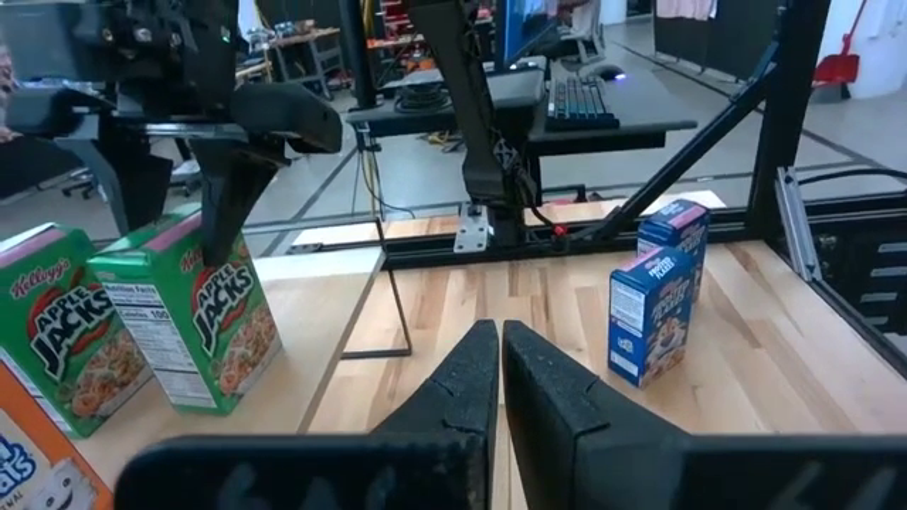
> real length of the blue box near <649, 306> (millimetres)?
136
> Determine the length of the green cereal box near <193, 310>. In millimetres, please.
124
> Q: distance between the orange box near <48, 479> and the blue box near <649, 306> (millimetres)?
411
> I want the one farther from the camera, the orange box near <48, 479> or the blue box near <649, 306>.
blue box
